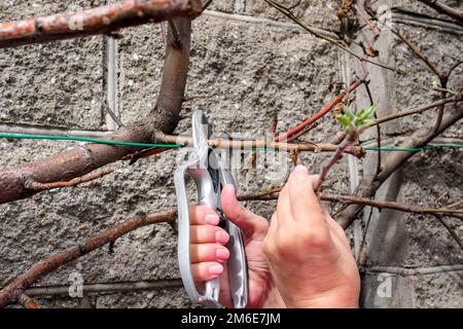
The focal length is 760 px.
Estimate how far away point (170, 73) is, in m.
0.817
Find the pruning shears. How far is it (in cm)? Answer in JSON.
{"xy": [209, 197], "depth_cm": 77.9}
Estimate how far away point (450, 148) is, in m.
1.045
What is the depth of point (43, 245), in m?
0.892
